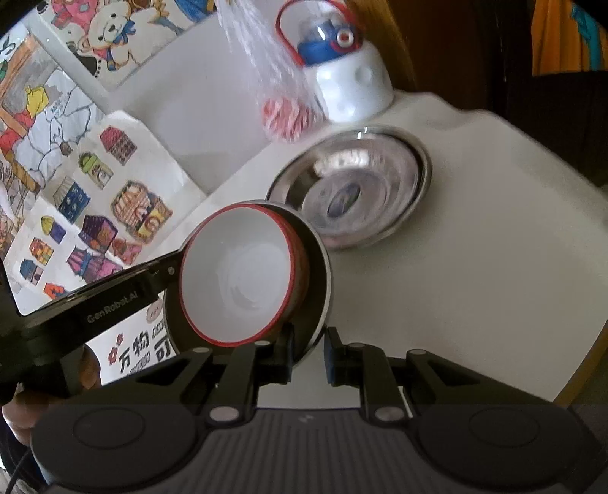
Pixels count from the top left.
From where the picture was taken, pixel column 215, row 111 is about 36 centimetres away.
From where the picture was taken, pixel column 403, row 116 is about 31 centimetres away.
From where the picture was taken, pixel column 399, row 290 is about 21 centimetres away.
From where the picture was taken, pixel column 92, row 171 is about 31 centimetres away.
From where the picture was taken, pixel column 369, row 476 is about 4 centimetres away.
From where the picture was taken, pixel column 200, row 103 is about 34 centimetres away.
